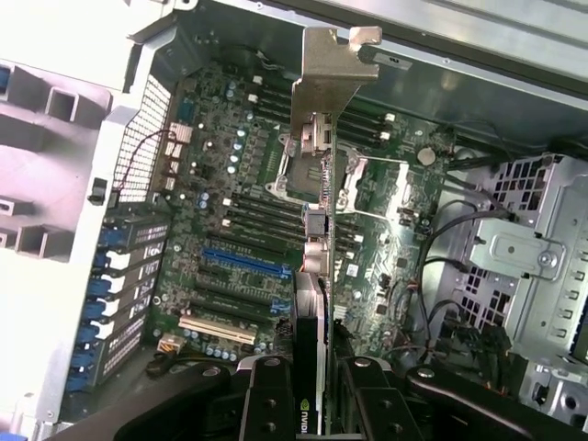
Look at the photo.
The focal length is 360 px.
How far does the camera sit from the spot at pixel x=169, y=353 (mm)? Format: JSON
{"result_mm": 372}

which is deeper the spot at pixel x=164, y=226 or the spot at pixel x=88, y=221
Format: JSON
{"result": "spot at pixel x=164, y=226"}

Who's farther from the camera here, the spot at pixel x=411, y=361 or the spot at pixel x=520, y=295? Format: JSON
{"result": "spot at pixel x=411, y=361"}

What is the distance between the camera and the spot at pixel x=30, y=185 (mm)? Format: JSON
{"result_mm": 411}

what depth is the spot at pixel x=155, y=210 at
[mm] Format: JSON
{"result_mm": 379}

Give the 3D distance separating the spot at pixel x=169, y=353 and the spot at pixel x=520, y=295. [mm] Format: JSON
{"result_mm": 350}

